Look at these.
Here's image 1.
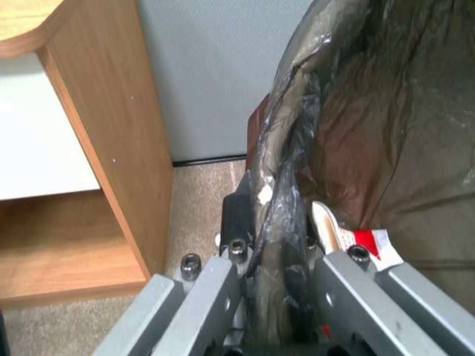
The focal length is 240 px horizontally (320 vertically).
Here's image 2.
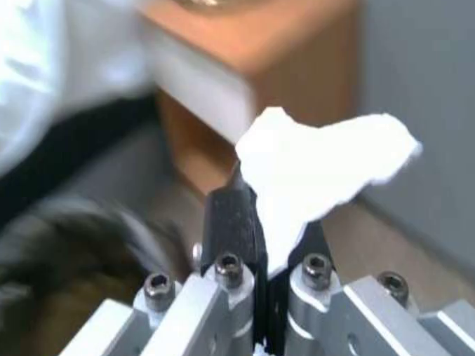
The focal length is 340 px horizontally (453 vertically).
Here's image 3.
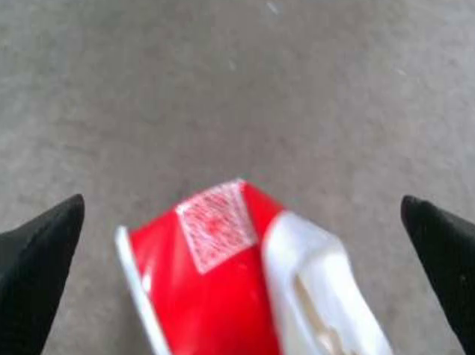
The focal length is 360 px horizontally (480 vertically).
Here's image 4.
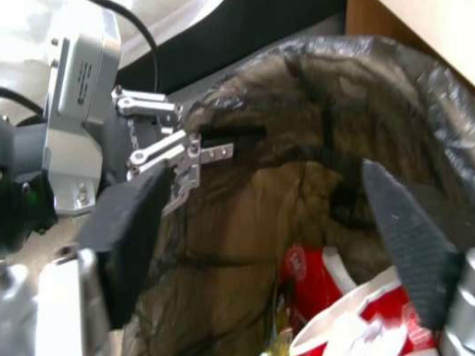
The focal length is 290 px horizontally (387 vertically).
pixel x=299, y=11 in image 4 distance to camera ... 66 centimeters.
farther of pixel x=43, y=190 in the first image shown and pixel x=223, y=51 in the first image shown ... Pixel x=223, y=51 in the first image shown.
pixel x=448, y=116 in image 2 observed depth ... 67 centimeters.
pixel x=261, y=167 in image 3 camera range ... 20 centimeters.
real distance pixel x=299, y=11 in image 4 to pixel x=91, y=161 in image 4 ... 58 centimeters.
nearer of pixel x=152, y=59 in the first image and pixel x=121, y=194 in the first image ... Pixel x=121, y=194 in the first image.
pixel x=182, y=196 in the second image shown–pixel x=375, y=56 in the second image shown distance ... 60 centimeters.
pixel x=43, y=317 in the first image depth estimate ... 54 centimeters.
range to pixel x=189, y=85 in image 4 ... 65 centimeters.
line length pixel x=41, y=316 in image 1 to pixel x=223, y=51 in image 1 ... 61 centimeters.
